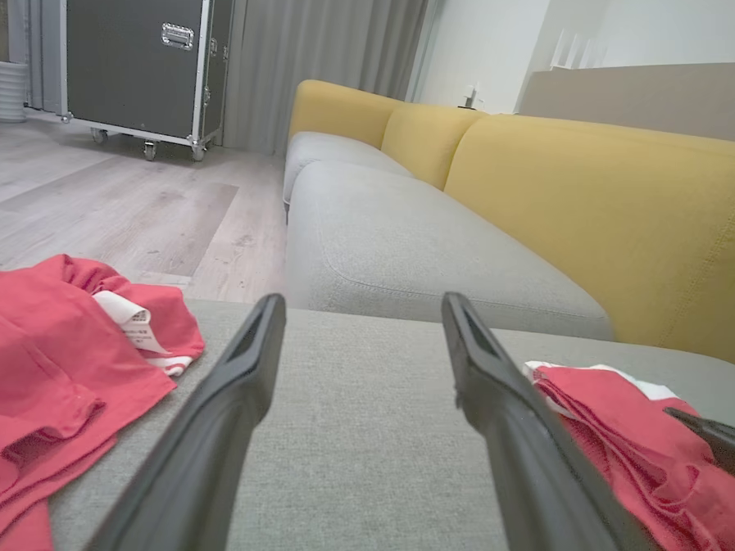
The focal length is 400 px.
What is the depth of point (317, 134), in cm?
243.3
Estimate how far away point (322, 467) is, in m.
0.22
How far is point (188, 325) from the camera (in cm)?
29.4
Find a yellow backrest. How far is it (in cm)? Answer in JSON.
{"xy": [686, 222], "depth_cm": 67.6}
